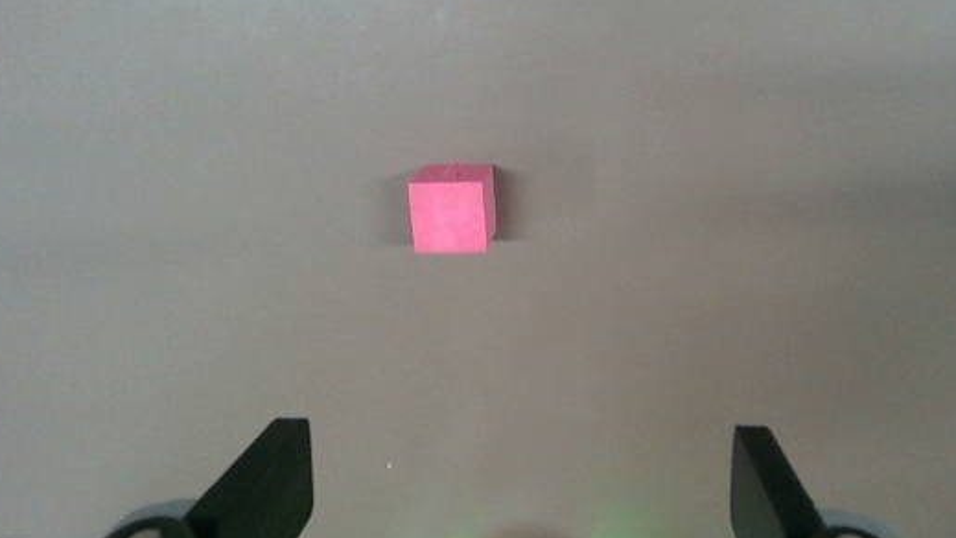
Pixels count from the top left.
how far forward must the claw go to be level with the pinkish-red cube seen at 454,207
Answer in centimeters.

40.9 cm.

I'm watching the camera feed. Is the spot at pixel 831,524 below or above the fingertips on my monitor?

Below.

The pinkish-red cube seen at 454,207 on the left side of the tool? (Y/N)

Y.

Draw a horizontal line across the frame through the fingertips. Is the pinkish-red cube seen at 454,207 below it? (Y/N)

N.

